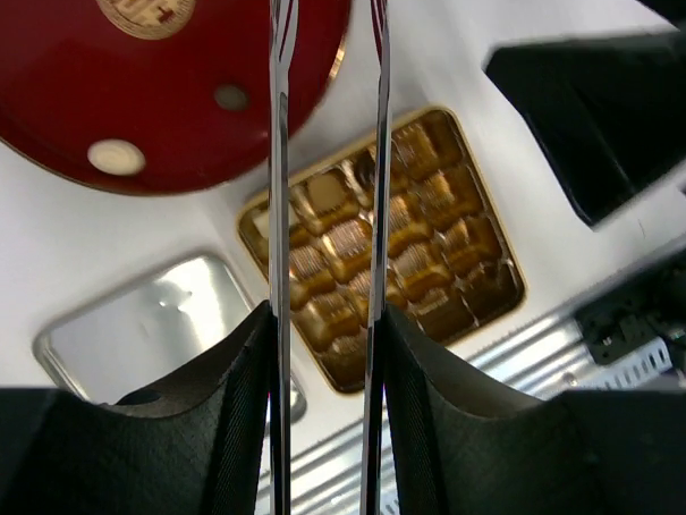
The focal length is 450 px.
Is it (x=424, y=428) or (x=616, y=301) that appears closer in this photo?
(x=424, y=428)

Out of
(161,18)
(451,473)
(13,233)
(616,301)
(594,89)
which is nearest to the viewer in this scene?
(451,473)

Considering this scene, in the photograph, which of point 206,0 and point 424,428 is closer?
point 424,428

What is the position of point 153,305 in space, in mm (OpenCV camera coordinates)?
(-165, 42, 383)

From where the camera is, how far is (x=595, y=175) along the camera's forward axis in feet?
0.52

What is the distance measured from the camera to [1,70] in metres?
0.32

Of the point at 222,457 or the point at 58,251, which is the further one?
the point at 58,251

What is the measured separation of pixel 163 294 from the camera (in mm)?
382

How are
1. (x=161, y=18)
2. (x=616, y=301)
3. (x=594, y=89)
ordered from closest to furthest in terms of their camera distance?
(x=594, y=89), (x=161, y=18), (x=616, y=301)

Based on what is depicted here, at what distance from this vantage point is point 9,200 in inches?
13.67

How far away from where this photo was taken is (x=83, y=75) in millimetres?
329

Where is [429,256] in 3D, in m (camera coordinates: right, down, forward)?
(0.068, -0.001, 0.354)

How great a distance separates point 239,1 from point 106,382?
0.34 m

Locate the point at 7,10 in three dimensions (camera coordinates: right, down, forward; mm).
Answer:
(-241, -177, 313)

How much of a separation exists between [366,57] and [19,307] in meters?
0.36

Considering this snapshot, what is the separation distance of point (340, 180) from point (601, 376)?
0.34 meters

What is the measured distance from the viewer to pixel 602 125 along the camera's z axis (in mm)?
150

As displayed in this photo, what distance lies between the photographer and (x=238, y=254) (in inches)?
15.01

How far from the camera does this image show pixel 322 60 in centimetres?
34.4

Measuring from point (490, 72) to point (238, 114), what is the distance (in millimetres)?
225

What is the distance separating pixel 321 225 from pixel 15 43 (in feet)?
0.85

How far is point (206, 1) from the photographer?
12.84 inches

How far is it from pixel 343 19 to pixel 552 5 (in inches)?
6.95
